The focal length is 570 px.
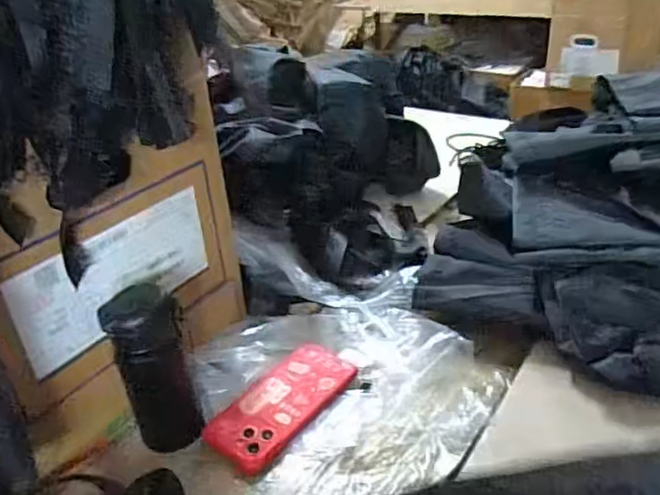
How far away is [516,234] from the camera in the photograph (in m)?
0.644

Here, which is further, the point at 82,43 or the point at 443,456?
the point at 443,456

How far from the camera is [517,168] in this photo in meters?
0.707

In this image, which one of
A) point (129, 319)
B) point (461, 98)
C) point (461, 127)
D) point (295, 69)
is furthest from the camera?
point (461, 98)

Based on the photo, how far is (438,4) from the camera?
8.870ft

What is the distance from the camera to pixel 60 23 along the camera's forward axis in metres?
0.394

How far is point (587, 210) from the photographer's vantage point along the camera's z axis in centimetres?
63.4

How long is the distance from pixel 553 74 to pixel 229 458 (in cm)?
196.4

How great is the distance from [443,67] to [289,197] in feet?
5.786

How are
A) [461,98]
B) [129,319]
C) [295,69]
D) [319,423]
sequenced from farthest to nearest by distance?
[461,98] → [295,69] → [319,423] → [129,319]

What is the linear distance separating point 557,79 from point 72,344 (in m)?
1.995

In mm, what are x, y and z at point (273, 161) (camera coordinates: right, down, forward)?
(-74, -114, 753)

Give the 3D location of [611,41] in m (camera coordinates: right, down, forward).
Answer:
(0.993, -0.725, 2.011)

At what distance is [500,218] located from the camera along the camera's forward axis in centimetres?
67.8

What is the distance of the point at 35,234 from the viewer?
45.4cm

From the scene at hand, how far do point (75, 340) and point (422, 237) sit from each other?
0.486m

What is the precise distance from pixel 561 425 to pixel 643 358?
10.8 cm

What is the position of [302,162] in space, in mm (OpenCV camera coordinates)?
(-38, -117, 783)

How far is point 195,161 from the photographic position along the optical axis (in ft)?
1.914

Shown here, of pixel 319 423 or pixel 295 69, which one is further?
pixel 295 69

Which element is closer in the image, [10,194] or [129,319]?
[10,194]

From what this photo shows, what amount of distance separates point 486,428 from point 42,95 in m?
0.469

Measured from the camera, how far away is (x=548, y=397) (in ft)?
1.828
